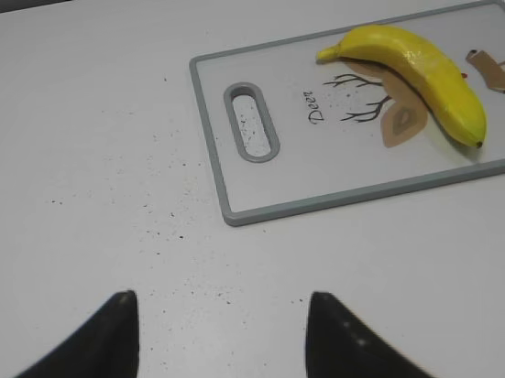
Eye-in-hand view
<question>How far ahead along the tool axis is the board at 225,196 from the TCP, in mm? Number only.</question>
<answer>278</answer>
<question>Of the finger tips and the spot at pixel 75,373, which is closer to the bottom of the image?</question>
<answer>the spot at pixel 75,373</answer>
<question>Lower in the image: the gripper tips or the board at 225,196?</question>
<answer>the gripper tips</answer>
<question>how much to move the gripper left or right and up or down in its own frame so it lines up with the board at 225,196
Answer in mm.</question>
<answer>6 to the right, 59 down</answer>
